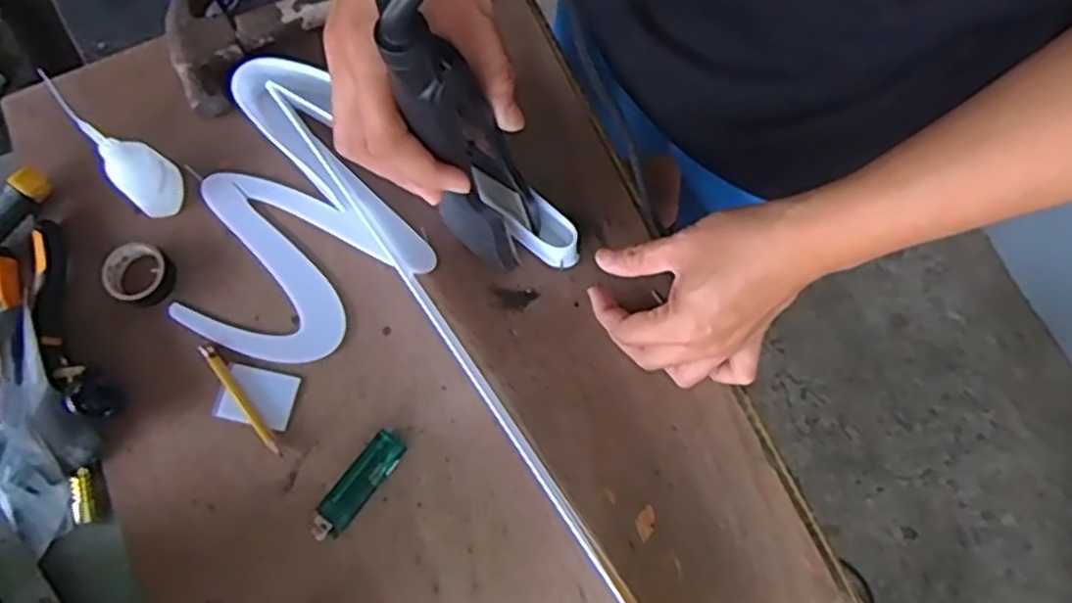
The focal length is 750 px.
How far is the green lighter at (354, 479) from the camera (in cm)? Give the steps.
Opposite edges: (398, 435), (315, 538)
Physical size across the view ≈ 9.0 cm
Size in pixels = √((398 − 315)² + (538 − 435)²) = 132 px
Distance from the camera = focal length × physical size ÷ size in pixels = 750 × 9.0 ÷ 132 = 51.1 cm
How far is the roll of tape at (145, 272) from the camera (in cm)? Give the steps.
Opposite edges: (100, 273), (175, 273)
Physical size across the view ≈ 5.5 cm
Size in pixels = 175 − 100 = 75 px
Distance from the camera = focal length × physical size ÷ size in pixels = 750 × 5.5 ÷ 75 = 55.0 cm
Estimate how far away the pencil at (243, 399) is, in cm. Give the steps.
Opposite edges: (203, 344), (279, 455)
Physical size across the view ≈ 9.4 cm
Size in pixels = √((279 − 203)² + (455 − 344)²) = 135 px
Distance from the camera = focal length × physical size ÷ size in pixels = 750 × 9.4 ÷ 135 = 52.2 cm
